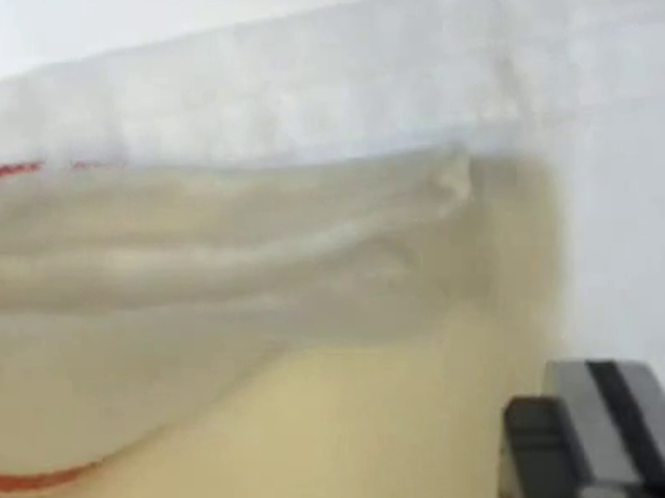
Query: Determine the distance from the spot at pixel (608, 382) to the spot at pixel (507, 118). Measure in millimeters.
Result: 63 millimetres.
Query: Tell me the distance from the camera to the spot at pixel (76, 455). Measure in millimeters.
Result: 205 millimetres.
Query: Estimate how far the spot at pixel (132, 125) lies from the spot at pixel (76, 455) in the physical scene. Measure in millimeters.
Result: 62 millimetres.
Query: Distance of the spot at pixel (507, 118) from the lens in millimeters?
Result: 209 millimetres.
